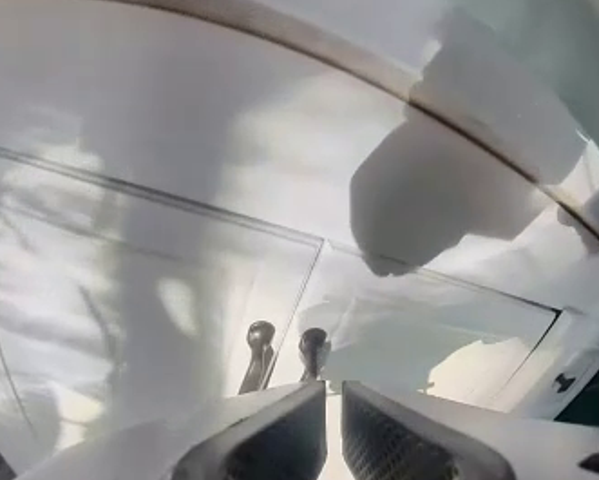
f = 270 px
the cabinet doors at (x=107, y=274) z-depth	14.8 centimetres
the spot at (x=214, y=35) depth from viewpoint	10.6 centimetres
